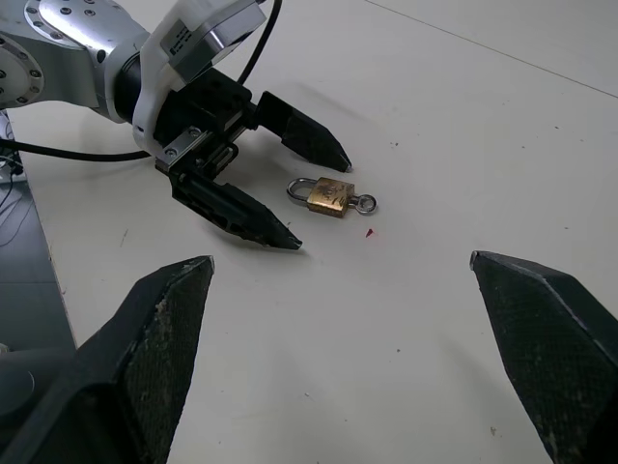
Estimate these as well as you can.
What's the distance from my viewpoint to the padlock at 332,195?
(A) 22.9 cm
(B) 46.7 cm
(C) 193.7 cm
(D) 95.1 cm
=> A
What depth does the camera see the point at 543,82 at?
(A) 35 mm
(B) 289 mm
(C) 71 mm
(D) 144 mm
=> B
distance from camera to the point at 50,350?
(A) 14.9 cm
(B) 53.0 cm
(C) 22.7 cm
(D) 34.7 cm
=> D
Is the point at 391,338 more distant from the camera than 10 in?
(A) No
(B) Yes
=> A
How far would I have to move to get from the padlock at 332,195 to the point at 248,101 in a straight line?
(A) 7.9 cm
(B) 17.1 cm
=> A
